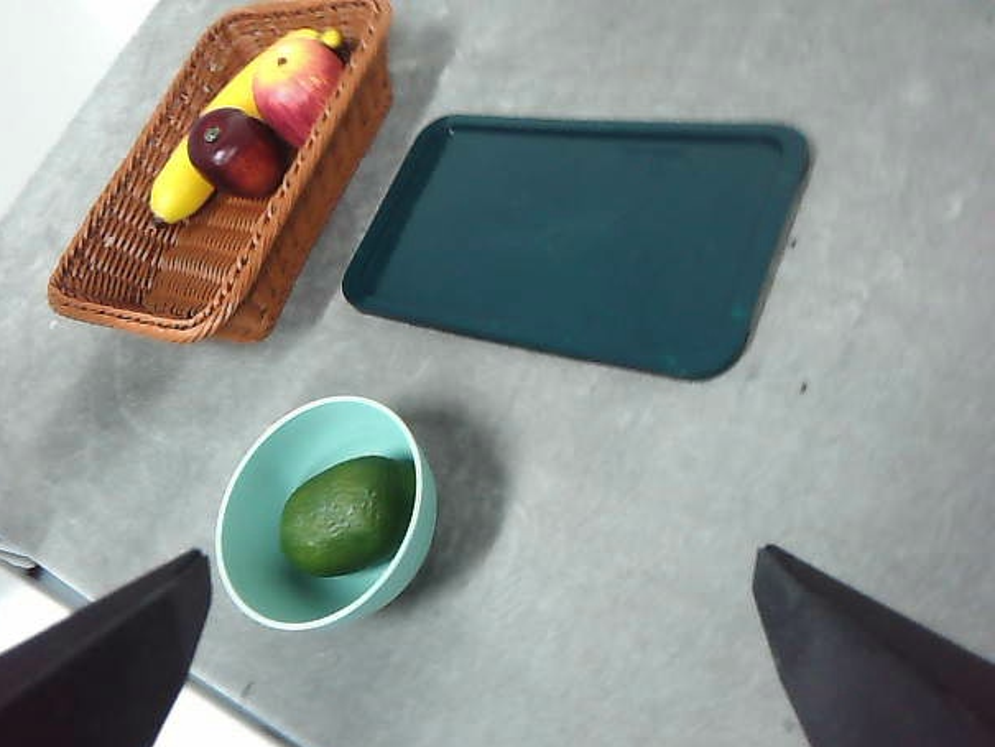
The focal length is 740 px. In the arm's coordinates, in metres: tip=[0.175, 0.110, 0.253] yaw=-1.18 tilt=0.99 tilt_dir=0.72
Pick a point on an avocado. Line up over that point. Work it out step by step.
Avocado: at (346, 515)
Going straight down, the gripper lands at: (730, 734)
Offset right in the image ≈ -0.159 m
Offset up in the image ≈ 0.099 m
Image right, in the arm's axes = (cos(yaw), sin(yaw)) = (cos(-1.18), sin(-1.18)) = (0.381, -0.925)
Image up, in the arm's axes = (-sin(yaw), cos(yaw)) = (0.925, 0.381)
Move = offset right × image right + offset up × image up = -0.159 × (0.381, -0.925) + 0.099 × (0.925, 0.381) = (0.031, 0.185) m
Target = tip + move = (0.175, 0.110) + (0.031, 0.185) = (0.206, 0.295) m
Length of the move = √(0.031² + 0.185²) = 0.188 m
Lined up before the move (within 0.02 m)? 0.188 ≥ 0.02, so no
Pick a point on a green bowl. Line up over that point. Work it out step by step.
Green bowl: at (245, 560)
Going straight down, the gripper lands at: (730, 734)
Offset right in the image ≈ -0.217 m
Offset up in the image ≈ 0.084 m
Image right, in the arm's axes = (cos(yaw), sin(yaw)) = (cos(-1.18), sin(-1.18)) = (0.381, -0.925)
Image up, in the arm's axes = (-sin(yaw), cos(yaw)) = (0.925, 0.381)
Move = offset right × image right + offset up × image up = -0.217 × (0.381, -0.925) + 0.084 × (0.925, 0.381) = (-0.005, 0.233) m
Target = tip + move = (0.175, 0.110) + (-0.005, 0.233) = (0.170, 0.343) m
Length of the move = √((-0.005)² + 0.233²) = 0.233 m
Lined up before the move (within 0.02 m)? 0.233 ≥ 0.02, so no
